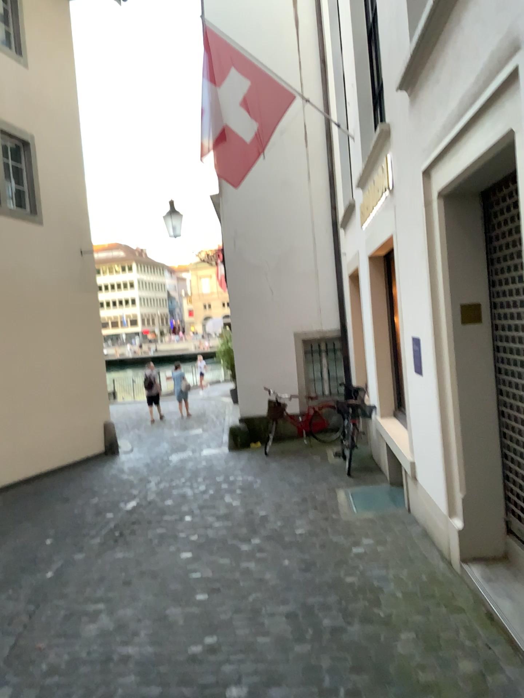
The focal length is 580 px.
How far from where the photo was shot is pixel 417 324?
4.02 meters

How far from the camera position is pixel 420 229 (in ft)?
12.1

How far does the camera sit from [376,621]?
10.6 feet

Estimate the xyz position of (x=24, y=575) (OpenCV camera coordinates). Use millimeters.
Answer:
(-1739, 1724, 4305)

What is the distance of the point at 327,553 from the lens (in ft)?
14.5

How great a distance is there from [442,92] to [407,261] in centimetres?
133

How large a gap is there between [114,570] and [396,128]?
12.7ft

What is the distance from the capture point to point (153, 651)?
3189mm

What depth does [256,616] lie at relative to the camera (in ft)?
11.3

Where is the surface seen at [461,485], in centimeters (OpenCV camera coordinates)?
(128, 92, 375)

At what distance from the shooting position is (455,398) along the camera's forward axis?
148 inches

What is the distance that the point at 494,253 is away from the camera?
11.6ft

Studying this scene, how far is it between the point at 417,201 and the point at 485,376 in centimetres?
117

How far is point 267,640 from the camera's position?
10.3 ft

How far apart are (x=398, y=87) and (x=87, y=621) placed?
403 cm

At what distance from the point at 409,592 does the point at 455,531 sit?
0.48 metres

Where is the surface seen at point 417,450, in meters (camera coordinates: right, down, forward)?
(1.13, 0.79, 4.23)

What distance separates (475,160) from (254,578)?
2964mm
